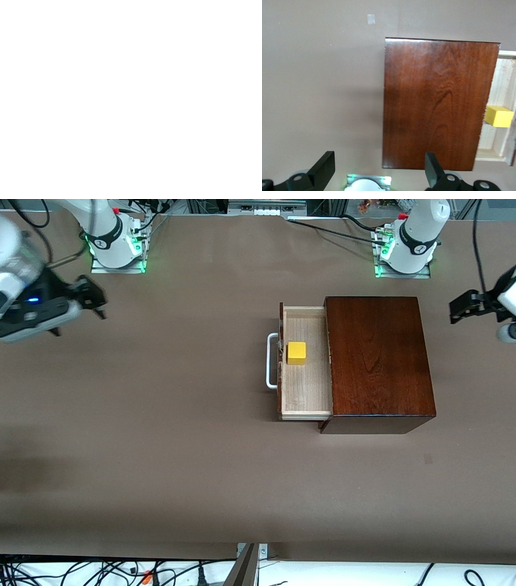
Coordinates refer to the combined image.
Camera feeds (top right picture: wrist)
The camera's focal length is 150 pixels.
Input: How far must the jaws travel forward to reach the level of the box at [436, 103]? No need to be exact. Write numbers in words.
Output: Two hundred fifteen millimetres
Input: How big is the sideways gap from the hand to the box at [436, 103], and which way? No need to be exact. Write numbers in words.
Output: One hundred twenty-three millimetres right
